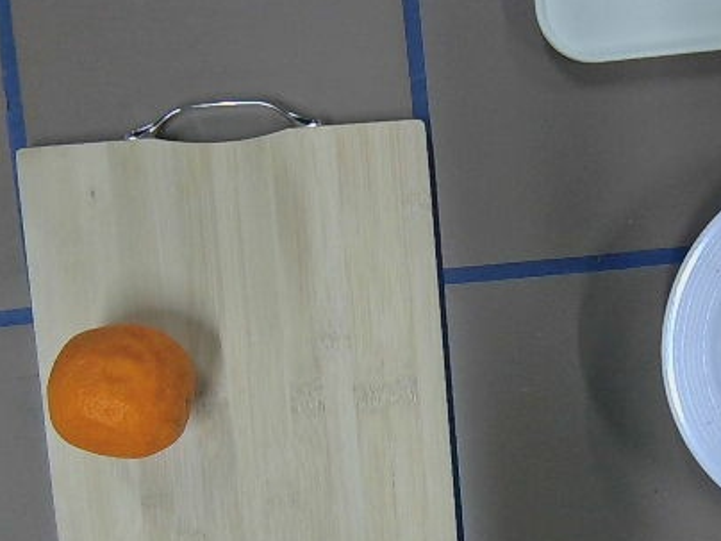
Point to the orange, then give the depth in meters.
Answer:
(122,391), 0.441 meters

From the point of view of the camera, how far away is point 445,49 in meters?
0.497

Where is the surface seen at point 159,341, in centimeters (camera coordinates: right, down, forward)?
(-10.9, 3.9, 46.5)

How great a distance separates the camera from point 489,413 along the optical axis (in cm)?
50.3

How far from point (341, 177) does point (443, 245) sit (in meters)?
0.073

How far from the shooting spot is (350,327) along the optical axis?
494 millimetres

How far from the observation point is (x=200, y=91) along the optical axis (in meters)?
0.511

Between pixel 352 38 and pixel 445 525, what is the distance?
0.978 feet

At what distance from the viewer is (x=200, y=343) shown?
50.5 centimetres

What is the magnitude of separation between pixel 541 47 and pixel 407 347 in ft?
0.644

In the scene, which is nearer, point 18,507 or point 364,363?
point 364,363

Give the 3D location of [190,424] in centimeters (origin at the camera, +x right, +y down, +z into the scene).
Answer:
(-10.2, 9.2, 50.6)

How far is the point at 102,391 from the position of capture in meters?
0.440

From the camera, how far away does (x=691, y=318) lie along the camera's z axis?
45.9cm

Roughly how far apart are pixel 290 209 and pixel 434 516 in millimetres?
204

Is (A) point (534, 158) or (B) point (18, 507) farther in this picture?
(B) point (18, 507)

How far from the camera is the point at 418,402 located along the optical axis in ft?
1.616
